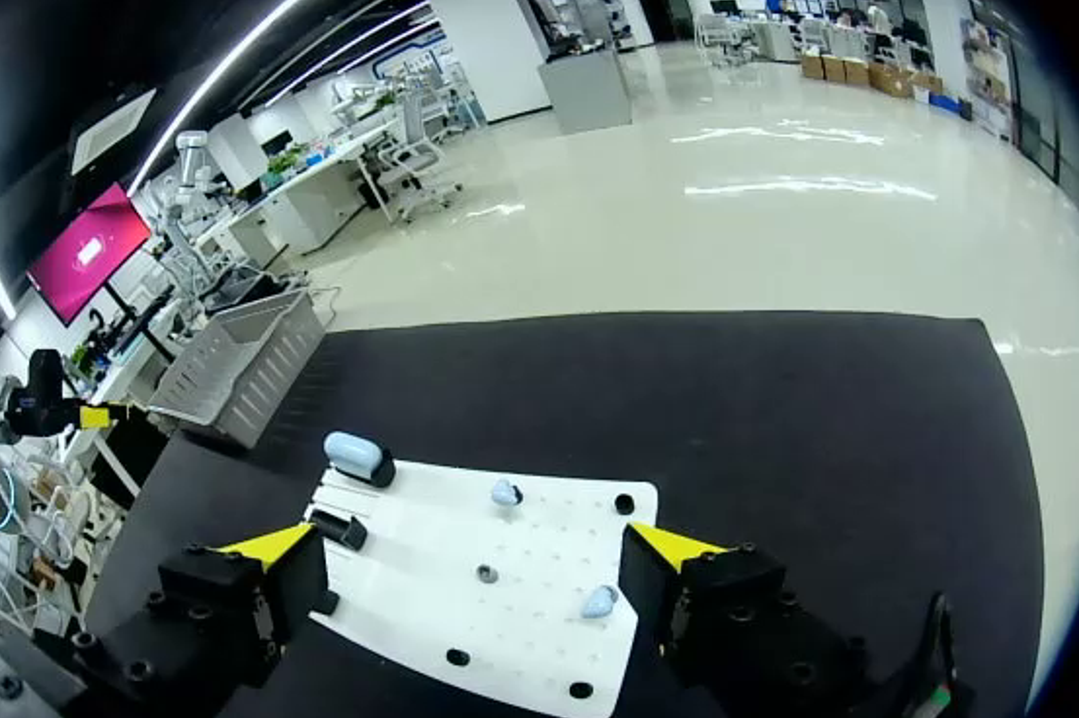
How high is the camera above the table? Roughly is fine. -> 26 centimeters
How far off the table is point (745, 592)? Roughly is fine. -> 17 centimeters
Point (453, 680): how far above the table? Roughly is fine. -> 0 centimeters
